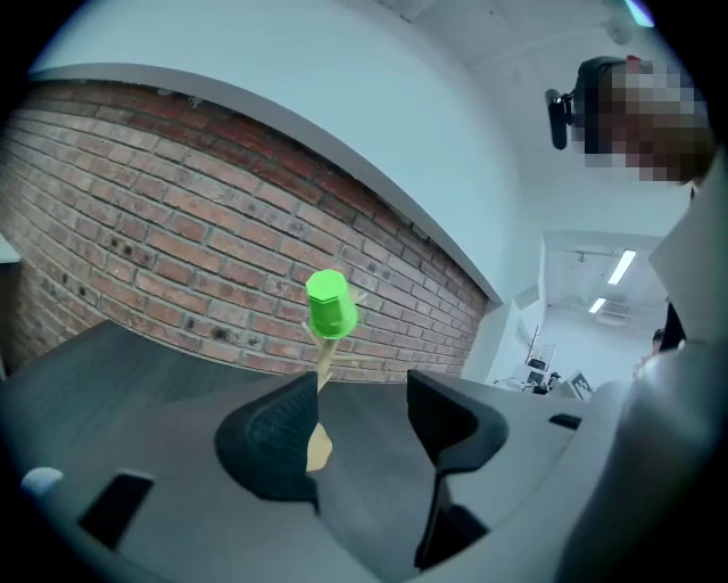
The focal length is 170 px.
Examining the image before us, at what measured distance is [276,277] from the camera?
46.3 cm

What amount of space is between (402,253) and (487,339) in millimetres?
1065

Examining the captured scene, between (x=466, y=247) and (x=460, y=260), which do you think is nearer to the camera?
(x=466, y=247)

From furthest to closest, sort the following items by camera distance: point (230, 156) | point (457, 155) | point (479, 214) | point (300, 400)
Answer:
point (479, 214), point (457, 155), point (230, 156), point (300, 400)

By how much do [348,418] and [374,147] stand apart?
0.765m

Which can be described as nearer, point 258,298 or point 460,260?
point 258,298

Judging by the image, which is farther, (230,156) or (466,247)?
(466,247)

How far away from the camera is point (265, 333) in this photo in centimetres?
46.3

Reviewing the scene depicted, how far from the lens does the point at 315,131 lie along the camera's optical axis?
340mm

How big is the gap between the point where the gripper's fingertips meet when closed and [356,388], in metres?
0.589

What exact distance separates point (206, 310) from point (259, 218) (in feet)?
0.960

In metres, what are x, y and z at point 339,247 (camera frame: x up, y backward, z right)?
(0.131, -0.548, -0.073)

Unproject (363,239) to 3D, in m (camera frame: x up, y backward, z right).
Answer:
(0.168, -0.588, 0.004)

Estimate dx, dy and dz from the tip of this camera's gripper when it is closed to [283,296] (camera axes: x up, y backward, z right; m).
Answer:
(0.028, -0.370, -0.237)

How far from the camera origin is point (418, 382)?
0.079m

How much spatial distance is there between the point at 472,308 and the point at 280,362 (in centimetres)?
120.2

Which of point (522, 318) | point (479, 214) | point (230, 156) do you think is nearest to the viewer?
point (230, 156)

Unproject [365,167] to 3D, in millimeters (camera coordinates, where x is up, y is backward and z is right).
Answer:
(341, -434, 10)

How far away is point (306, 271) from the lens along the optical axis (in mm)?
505

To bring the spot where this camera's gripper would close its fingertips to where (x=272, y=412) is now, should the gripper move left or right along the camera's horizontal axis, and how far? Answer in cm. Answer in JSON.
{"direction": "left", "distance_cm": 4.2}

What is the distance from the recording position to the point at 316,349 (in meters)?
0.553

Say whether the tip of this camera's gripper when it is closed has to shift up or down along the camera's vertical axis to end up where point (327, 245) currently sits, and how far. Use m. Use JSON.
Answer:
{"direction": "up", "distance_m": 0.187}

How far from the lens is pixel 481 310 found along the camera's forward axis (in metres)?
1.187

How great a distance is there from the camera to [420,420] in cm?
7.2

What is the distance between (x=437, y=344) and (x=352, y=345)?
563mm

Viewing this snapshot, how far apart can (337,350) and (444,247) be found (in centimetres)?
62.6

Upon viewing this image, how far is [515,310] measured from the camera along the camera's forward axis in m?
1.147
